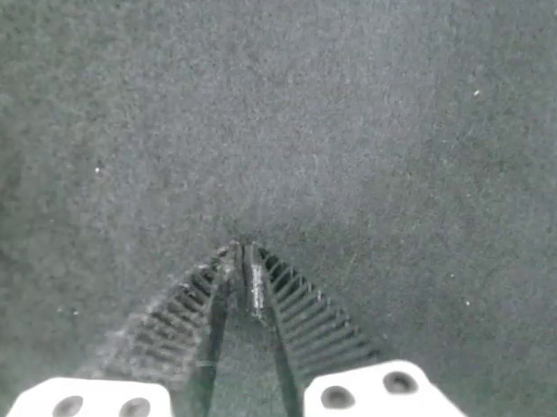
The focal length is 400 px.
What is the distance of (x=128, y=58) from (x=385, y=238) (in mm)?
94

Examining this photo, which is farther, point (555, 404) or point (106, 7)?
point (555, 404)

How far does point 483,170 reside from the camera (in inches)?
5.21

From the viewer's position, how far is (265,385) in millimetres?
130

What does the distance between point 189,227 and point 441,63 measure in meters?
0.09

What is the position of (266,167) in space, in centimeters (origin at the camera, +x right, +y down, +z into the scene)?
(-0.4, -1.2, 12.3)

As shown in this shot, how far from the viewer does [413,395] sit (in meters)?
0.07

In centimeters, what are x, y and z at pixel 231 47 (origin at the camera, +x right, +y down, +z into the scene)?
(-1.4, -4.7, 11.8)

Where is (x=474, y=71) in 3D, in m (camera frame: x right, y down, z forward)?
(0.062, -0.043, 0.128)

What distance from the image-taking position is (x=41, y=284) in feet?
0.39

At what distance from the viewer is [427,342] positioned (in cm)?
13.6

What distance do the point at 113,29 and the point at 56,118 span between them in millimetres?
30

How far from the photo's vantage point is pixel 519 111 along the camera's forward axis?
13.2 centimetres

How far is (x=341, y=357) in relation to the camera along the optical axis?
0.08 metres

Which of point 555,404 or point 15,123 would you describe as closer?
point 15,123

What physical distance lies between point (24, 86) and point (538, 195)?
0.529ft

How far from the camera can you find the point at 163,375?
78 millimetres

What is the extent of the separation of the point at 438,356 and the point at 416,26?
10.7 centimetres

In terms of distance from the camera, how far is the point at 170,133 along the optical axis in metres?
0.12
